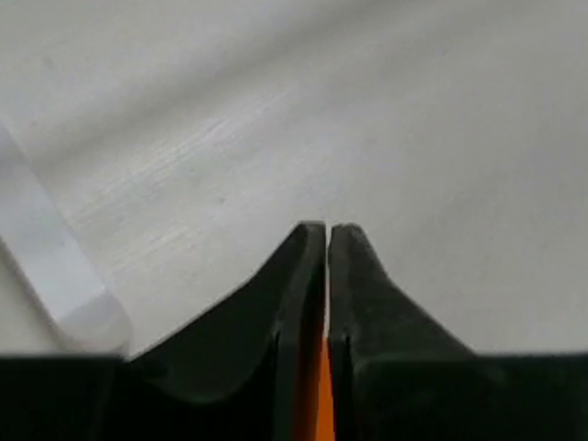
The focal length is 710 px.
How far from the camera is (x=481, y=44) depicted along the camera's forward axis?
18.47 inches

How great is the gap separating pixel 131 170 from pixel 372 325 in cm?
31.7

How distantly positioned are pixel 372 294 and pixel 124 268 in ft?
0.957

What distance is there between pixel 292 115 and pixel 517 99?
6.26 inches

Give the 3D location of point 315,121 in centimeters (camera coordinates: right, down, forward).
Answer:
(1.4, -6.0, 42.4)

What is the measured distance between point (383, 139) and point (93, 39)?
0.178 meters

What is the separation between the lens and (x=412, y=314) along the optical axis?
94 millimetres

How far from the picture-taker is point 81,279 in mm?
350

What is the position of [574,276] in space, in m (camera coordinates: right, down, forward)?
(0.177, 0.035, 0.441)

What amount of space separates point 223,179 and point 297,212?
0.150 ft

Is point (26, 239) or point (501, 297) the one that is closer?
point (26, 239)

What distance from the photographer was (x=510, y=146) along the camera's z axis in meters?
0.454

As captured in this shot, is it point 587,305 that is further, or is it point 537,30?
point 537,30

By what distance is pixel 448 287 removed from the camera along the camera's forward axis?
1.372 ft

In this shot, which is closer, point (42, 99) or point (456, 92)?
point (42, 99)

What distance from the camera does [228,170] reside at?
40.3 centimetres

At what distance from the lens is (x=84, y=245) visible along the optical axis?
0.374 m

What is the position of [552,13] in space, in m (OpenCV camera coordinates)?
(0.188, -0.150, 0.492)

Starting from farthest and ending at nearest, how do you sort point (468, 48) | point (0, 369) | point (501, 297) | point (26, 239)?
1. point (468, 48)
2. point (501, 297)
3. point (26, 239)
4. point (0, 369)

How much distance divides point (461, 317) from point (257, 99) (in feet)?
0.573

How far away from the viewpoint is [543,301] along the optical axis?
431mm

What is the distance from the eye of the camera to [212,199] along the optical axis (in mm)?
396

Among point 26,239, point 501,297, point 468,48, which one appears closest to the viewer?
point 26,239
